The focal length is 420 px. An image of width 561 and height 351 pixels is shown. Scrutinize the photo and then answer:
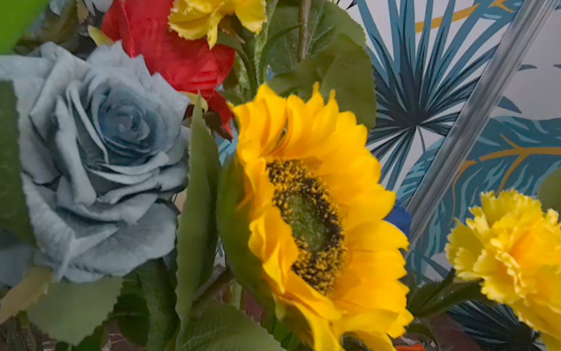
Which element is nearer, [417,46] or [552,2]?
[417,46]

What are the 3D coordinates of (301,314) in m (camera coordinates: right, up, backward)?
(0.004, -0.035, -0.114)

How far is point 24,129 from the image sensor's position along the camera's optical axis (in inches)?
4.50

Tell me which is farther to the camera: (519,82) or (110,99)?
(519,82)

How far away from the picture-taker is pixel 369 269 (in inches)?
6.36

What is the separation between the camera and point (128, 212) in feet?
0.40

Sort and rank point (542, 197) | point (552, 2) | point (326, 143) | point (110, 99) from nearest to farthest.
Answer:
point (110, 99)
point (326, 143)
point (542, 197)
point (552, 2)

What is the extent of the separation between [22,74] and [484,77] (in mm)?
887

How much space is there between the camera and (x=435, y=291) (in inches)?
9.72

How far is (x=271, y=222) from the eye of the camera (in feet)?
0.39

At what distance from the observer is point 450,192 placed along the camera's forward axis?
944mm

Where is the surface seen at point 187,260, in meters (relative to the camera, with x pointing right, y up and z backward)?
(-0.032, -0.027, -0.138)

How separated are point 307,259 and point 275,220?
0.03 metres

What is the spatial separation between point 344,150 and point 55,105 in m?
0.10

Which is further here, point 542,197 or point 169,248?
point 542,197

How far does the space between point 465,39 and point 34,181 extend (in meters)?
0.82

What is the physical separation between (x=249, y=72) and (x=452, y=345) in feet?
2.36

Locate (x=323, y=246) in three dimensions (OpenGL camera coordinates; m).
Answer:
(0.013, -0.024, -0.154)

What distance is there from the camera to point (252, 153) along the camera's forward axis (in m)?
0.12

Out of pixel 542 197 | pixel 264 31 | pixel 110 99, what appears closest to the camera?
pixel 110 99

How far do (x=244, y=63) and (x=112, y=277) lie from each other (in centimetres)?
13.6

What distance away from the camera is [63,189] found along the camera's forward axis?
0.12 meters

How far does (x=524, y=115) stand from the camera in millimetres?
853
